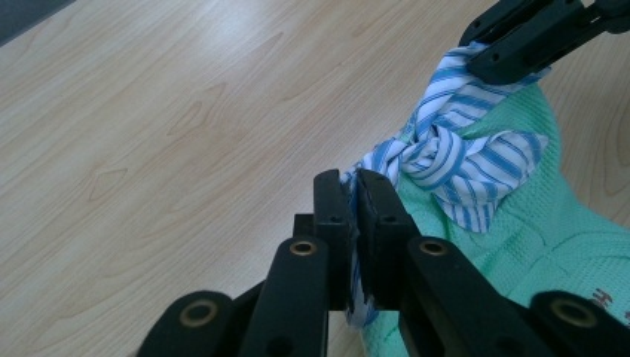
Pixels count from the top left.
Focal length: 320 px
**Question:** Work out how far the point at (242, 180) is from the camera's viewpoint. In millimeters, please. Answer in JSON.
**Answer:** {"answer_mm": 225}

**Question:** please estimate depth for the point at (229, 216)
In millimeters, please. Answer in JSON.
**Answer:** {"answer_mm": 214}

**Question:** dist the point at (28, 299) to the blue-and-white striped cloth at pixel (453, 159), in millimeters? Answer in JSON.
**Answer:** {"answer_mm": 249}

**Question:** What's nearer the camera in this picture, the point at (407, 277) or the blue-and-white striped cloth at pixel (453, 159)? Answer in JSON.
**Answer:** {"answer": "point at (407, 277)"}

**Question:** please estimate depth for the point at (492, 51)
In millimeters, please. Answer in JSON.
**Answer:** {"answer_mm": 129}

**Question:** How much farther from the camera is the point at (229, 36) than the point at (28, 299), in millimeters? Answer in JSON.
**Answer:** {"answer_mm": 89}

